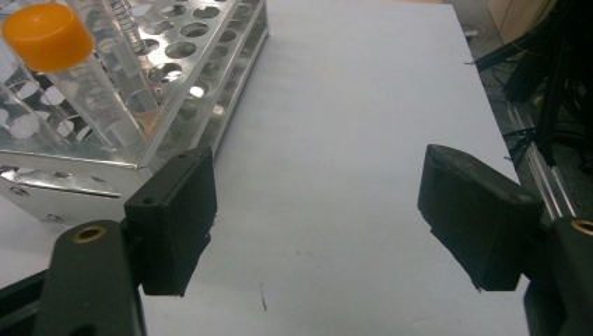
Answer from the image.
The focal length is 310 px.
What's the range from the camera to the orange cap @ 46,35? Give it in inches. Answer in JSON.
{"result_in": 3.5}
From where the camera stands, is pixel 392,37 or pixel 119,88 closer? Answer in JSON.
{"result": "pixel 119,88"}
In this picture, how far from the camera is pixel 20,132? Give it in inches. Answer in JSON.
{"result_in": 5.5}
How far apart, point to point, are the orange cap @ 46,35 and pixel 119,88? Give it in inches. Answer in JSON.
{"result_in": 2.8}
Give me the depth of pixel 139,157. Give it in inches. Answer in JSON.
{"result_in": 5.2}
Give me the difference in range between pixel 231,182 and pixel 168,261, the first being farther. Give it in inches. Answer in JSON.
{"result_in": 5.5}
